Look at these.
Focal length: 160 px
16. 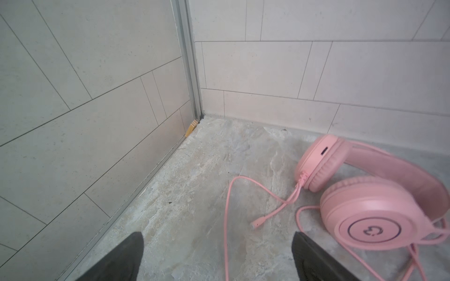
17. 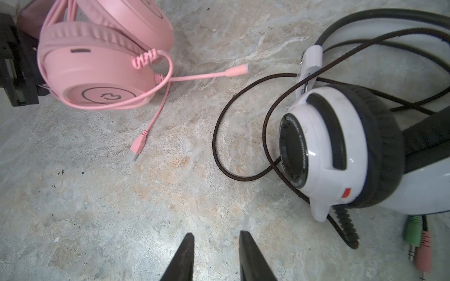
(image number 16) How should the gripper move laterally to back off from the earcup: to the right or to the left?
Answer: Left
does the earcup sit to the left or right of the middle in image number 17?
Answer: Right
